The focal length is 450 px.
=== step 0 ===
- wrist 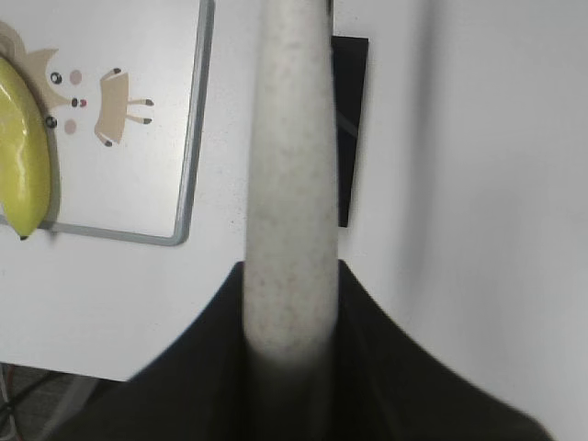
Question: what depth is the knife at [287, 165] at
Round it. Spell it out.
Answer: Nine centimetres.

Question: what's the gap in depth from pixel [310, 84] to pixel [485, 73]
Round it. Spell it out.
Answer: Twenty-eight centimetres.

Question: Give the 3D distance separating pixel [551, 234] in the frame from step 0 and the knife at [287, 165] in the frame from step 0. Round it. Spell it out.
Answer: Thirty-six centimetres.

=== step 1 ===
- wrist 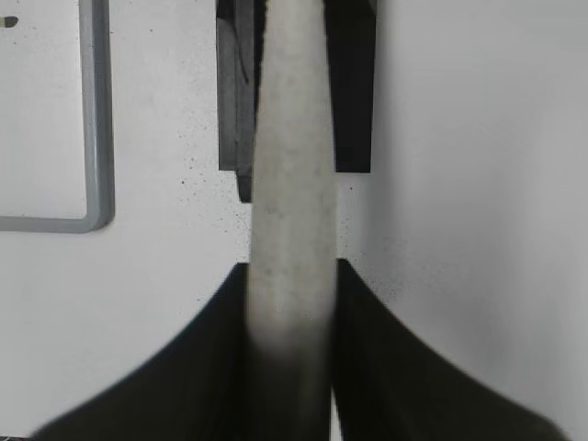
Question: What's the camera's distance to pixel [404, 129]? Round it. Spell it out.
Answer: Twenty-three centimetres.

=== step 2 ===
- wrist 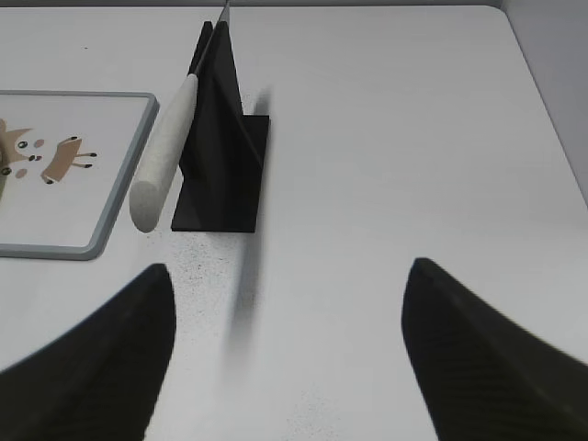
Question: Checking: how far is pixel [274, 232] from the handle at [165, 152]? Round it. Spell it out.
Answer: Sixteen centimetres.

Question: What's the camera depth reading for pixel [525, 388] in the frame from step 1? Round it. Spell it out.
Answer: Twenty-five centimetres.

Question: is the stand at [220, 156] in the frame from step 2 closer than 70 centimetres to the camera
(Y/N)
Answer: Y.

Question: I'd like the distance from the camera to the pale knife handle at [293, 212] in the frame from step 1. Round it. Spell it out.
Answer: Nine centimetres.

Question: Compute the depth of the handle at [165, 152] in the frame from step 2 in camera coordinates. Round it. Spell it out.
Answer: Twenty-eight centimetres.

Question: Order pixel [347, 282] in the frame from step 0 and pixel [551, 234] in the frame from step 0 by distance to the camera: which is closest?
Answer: Pixel [347, 282] in the frame from step 0.

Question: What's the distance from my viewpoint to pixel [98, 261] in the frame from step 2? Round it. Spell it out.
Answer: Forty centimetres.

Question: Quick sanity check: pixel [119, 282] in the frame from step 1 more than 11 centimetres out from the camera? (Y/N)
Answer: Y.

